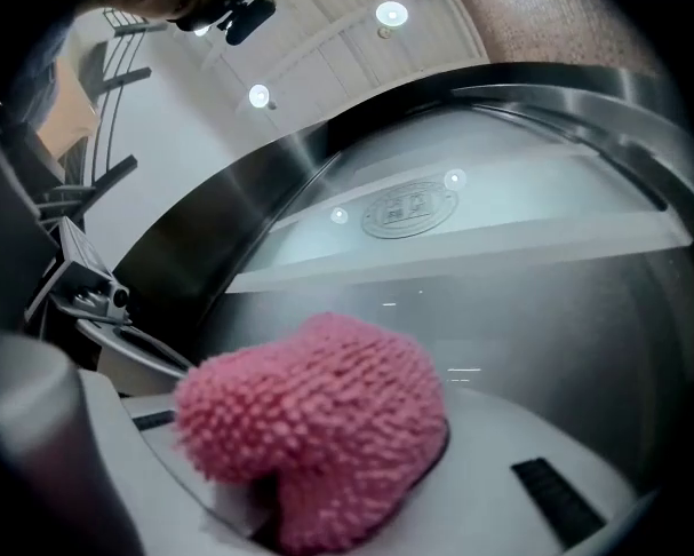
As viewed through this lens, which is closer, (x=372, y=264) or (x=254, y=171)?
(x=372, y=264)

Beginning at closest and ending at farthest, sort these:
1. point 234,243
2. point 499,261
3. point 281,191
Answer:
point 499,261 < point 234,243 < point 281,191

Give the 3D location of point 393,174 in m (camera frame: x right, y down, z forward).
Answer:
(0.090, -0.198, 0.296)

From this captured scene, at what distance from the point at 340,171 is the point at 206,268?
19.45 inches

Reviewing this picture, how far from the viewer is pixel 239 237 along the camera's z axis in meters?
0.449

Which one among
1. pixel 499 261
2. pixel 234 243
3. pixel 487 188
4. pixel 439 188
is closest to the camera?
pixel 499 261

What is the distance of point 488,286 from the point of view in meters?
0.102

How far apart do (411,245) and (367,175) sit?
11.05 inches

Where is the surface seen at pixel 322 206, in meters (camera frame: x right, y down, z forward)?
(-0.052, -0.155, 0.356)

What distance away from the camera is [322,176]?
0.578 metres

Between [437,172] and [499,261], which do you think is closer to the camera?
[499,261]

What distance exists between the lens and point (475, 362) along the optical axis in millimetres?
81

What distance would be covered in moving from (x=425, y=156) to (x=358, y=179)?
0.516 ft

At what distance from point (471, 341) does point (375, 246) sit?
0.430ft

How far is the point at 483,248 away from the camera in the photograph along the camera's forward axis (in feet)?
0.392

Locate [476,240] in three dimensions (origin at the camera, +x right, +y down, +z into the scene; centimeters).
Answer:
(11.1, -3.2, 12.7)

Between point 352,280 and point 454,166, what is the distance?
24.2cm

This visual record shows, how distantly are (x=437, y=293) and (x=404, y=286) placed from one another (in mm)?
27

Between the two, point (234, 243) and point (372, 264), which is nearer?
point (372, 264)

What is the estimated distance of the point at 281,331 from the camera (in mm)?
175

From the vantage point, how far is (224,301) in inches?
11.95

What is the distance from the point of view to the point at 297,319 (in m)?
0.175

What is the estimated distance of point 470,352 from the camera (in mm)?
85
